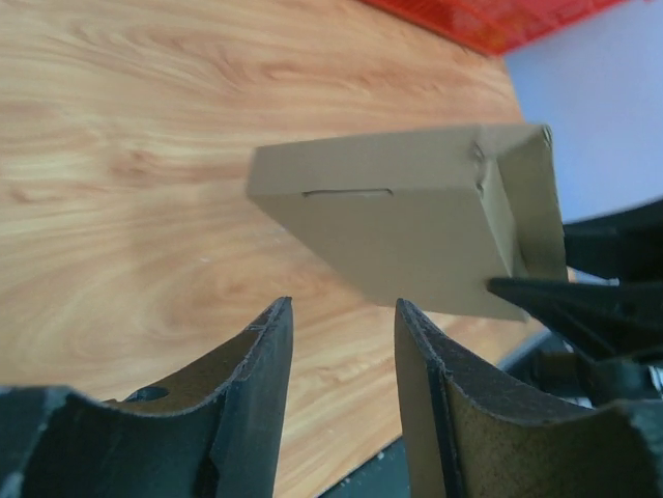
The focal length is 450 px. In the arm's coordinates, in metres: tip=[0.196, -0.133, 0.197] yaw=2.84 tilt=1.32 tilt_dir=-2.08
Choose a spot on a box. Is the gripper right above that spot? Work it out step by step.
Box: pixel (422, 210)
Going straight down, the gripper lands at: (153, 357)
Offset right in the image ≈ 0.062 m
Offset up in the image ≈ 0.061 m
Image right, in the arm's axes = (cos(yaw), sin(yaw)) = (cos(2.84), sin(2.84)) = (-0.955, 0.297)
Image up, in the arm's axes = (-sin(yaw), cos(yaw)) = (-0.297, -0.955)
Move = offset right × image right + offset up × image up = 0.062 × (-0.955, 0.297) + 0.061 × (-0.297, -0.955) = (-0.077, -0.040) m
New position = tip + move = (0.196, -0.133) + (-0.077, -0.040) = (0.119, -0.173) m
Length of the move = √((-0.077)² + (-0.040)²) = 0.087 m
Lined up (within 0.02 m)? 0.087 ≥ 0.02, so no
